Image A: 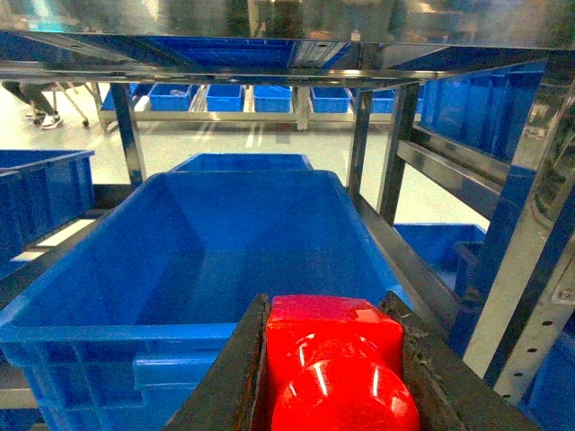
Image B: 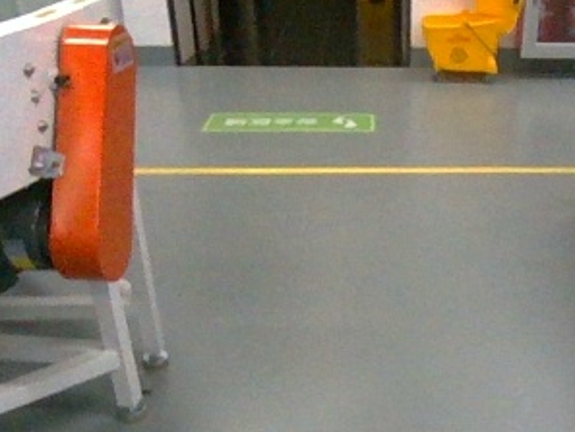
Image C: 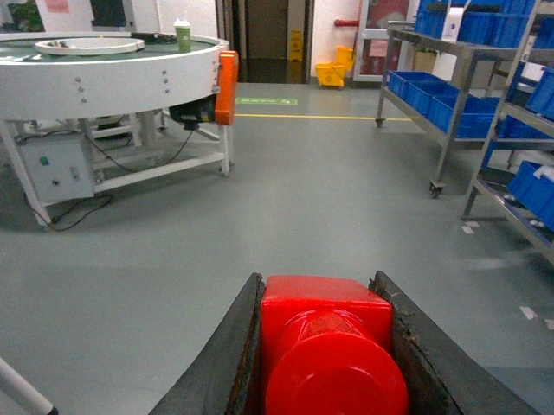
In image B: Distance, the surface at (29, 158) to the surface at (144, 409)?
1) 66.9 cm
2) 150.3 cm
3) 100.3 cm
1)
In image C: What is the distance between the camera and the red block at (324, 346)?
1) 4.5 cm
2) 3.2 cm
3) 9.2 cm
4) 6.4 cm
4)
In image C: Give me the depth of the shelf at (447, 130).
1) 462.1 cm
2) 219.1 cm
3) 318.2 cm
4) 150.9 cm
2)
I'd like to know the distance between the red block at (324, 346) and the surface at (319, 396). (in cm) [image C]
0.9 cm.
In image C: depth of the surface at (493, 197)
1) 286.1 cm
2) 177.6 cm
2)
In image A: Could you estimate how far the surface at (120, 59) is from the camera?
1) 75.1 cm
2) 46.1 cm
2)
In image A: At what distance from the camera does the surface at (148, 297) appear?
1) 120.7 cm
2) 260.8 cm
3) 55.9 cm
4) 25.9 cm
3)
